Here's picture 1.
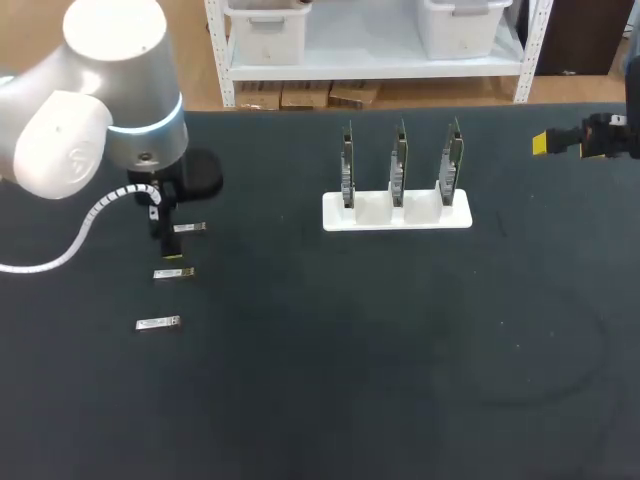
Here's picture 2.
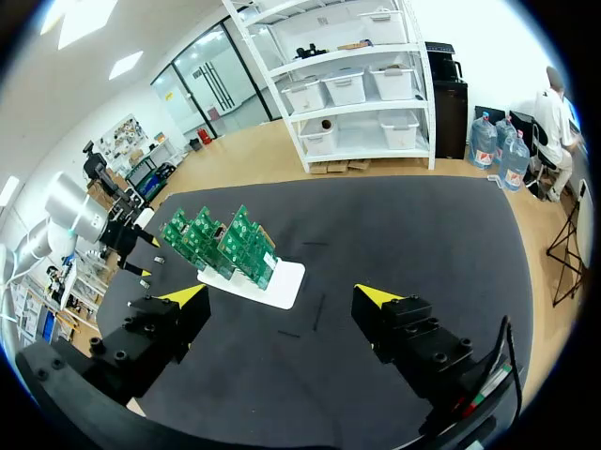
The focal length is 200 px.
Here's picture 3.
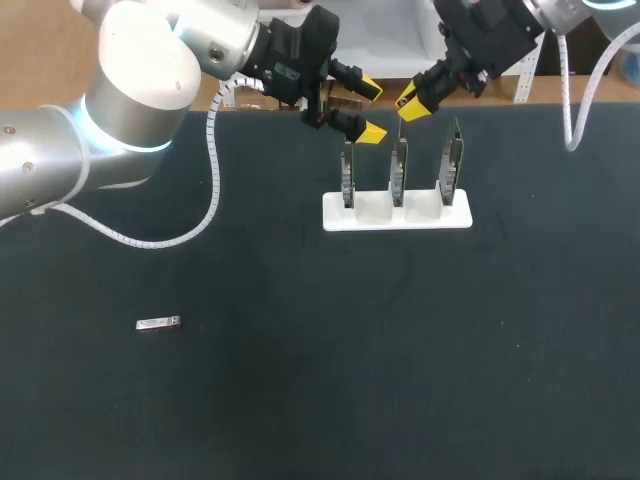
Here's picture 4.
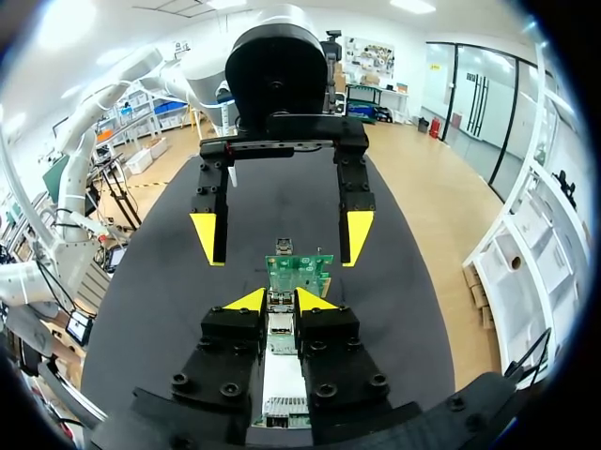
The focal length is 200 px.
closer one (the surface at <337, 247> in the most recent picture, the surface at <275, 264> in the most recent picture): the surface at <275, 264> in the most recent picture
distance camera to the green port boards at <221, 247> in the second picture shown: 21.0 centimeters
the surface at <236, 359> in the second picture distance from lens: 24.0 centimeters
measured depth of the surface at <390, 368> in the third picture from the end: 16.4 centimeters
